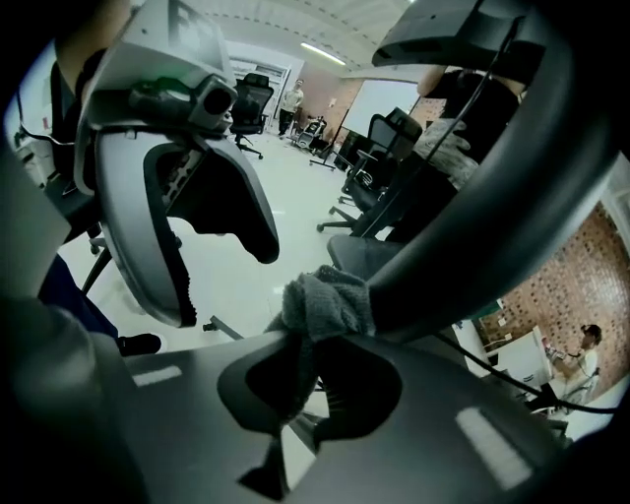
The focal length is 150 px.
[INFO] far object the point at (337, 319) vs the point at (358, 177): point at (358, 177)
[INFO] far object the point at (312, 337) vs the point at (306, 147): point at (306, 147)
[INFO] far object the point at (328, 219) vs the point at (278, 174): point at (278, 174)
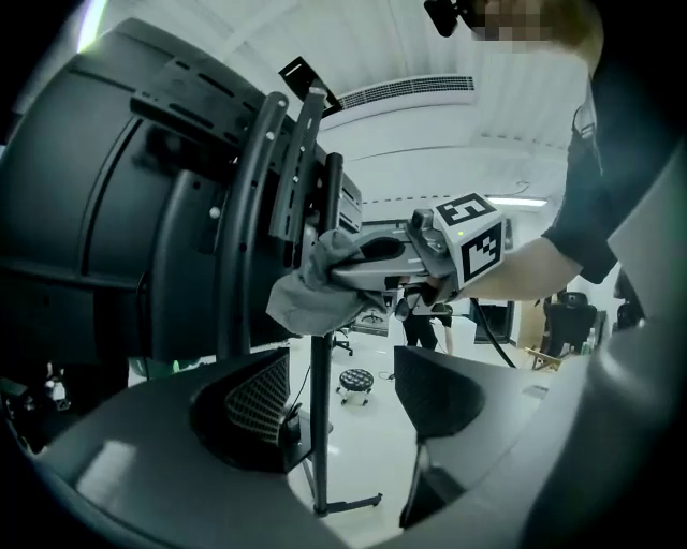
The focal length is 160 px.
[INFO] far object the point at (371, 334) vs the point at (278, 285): point at (371, 334)
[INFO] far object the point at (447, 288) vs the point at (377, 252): point at (377, 252)
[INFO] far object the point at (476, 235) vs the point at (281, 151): point at (281, 151)
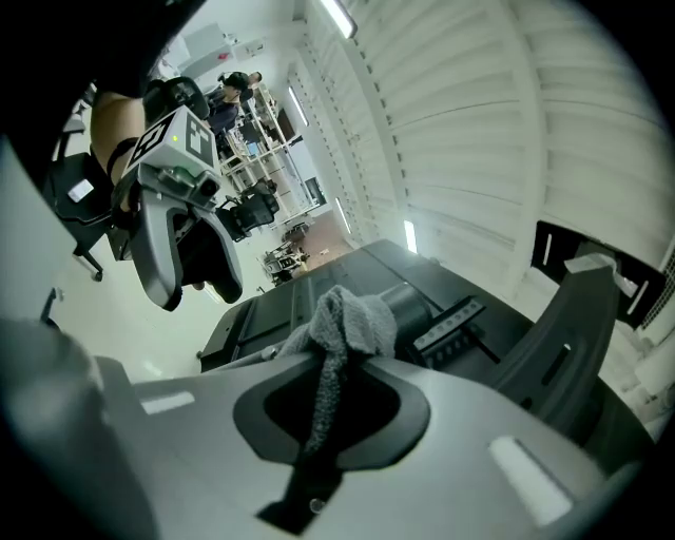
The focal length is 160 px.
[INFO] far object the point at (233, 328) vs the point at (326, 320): point at (233, 328)
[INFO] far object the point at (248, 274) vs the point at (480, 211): point at (248, 274)
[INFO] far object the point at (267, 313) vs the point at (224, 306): point at (224, 306)
